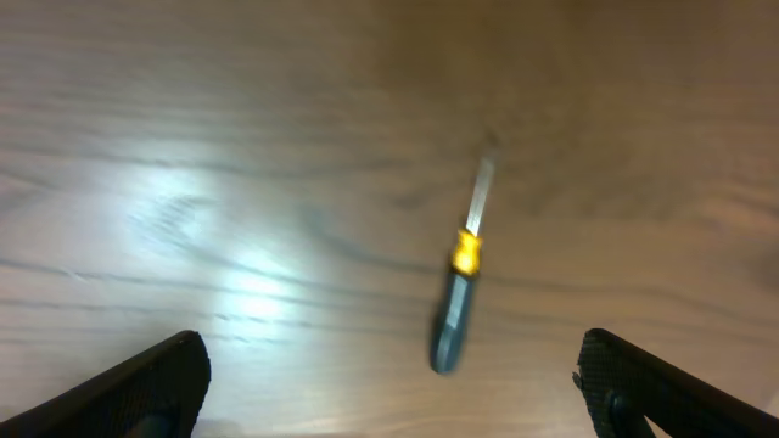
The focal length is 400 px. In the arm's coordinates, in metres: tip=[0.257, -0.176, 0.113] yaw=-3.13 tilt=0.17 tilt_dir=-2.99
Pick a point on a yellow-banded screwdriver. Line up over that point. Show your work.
Yellow-banded screwdriver: at (450, 327)
Going straight down, the gripper lands at: (348, 190)
Offset right in the picture ≈ 0.057 m
Offset up in the picture ≈ -0.085 m
Picture right, in the arm's axes = (cos(yaw), sin(yaw)) = (cos(-3.13), sin(-3.13)) = (-1.000, -0.012)
Picture up, in the arm's axes = (-sin(yaw), cos(yaw)) = (0.012, -1.000)
Move = offset right × picture right + offset up × picture up = 0.057 × (-1.000, -0.012) + (-0.085) × (0.012, -1.000) = (-0.058, 0.084) m
Target = tip + move = (0.257, -0.176) + (-0.058, 0.084) = (0.199, -0.092) m
Distance to move = √((-0.058)² + 0.084²) = 0.102 m
Lined up before the move (within 0.02 m)? 0.102 ≥ 0.02, so no
